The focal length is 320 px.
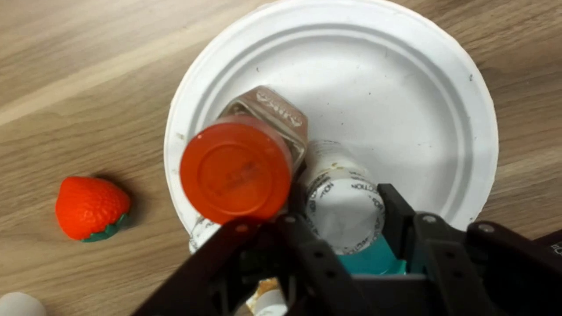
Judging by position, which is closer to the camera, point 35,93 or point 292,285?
point 292,285

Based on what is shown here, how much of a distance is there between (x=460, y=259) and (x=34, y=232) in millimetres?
312

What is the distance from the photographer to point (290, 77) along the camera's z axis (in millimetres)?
213

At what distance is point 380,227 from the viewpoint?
0.505 ft

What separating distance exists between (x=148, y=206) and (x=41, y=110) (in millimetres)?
101

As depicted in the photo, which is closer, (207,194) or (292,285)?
(292,285)

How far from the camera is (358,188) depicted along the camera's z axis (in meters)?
0.148

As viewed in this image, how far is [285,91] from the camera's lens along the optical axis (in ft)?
0.709

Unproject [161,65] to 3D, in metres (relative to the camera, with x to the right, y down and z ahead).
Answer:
(-0.081, -0.063, 0.215)

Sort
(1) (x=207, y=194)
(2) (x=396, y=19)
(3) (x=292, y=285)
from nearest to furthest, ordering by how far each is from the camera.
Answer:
(3) (x=292, y=285) < (1) (x=207, y=194) < (2) (x=396, y=19)

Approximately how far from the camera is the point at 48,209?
0.258 m

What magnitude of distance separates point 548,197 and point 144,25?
0.308 m

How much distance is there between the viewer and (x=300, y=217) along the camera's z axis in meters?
0.127

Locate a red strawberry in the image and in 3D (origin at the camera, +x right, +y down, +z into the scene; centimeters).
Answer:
[90,206], at (-12.7, 3.1, 21.3)

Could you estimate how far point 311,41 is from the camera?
19.6 centimetres

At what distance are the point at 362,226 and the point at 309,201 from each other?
0.095 feet

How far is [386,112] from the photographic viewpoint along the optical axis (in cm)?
21.7

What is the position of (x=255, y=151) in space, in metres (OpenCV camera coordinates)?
(-0.010, -0.003, 0.119)

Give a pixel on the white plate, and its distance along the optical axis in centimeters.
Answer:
[474, 113], 19.6 centimeters
